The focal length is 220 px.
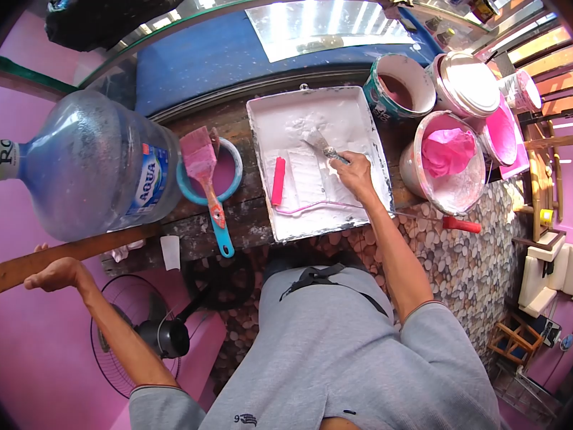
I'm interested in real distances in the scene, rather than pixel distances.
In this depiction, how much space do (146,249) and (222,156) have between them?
0.374m

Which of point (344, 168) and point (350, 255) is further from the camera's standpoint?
point (350, 255)

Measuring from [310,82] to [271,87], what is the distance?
0.347ft

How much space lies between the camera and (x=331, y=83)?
0.521 meters

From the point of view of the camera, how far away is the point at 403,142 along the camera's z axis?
0.535 meters

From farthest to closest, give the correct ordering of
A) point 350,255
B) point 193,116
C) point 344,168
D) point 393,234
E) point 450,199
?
point 350,255
point 193,116
point 450,199
point 344,168
point 393,234

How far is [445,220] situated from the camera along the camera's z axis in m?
0.462

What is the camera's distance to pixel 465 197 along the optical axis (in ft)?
1.397

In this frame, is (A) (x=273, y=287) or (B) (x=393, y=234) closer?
(B) (x=393, y=234)

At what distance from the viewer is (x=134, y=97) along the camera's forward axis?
0.473 m

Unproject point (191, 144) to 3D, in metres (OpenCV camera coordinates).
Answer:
(-0.190, -0.143, 0.398)

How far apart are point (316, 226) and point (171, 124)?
0.482 metres

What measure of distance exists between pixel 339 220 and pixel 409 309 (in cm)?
25.4

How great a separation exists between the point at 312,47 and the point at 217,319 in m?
1.620

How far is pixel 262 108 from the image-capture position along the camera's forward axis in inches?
19.37

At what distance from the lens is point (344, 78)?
50.5 centimetres

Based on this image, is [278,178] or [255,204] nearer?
[278,178]

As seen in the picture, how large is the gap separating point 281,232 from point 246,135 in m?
0.267

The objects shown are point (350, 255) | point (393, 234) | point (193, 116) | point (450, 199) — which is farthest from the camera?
point (350, 255)

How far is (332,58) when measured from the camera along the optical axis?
0.465m

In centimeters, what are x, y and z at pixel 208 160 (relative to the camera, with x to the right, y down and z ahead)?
(-15.1, -10.5, 40.0)

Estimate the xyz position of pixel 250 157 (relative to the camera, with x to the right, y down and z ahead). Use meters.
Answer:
(-0.093, -0.147, 0.548)

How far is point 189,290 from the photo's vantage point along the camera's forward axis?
130.3 centimetres
